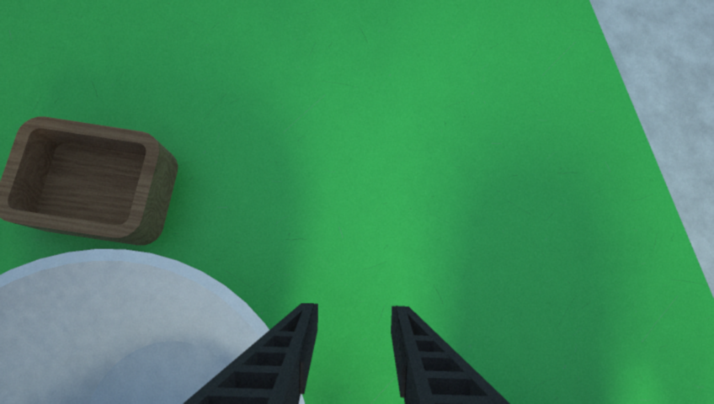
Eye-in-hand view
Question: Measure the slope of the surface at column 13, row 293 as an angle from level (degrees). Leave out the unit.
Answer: 80

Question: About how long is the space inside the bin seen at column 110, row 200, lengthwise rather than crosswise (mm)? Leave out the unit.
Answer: 62

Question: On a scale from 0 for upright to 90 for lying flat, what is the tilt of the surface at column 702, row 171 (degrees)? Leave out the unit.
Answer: 90

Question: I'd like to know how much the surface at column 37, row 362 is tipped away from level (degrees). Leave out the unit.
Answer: 62

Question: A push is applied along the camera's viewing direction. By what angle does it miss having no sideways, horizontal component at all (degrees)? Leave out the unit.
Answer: 13

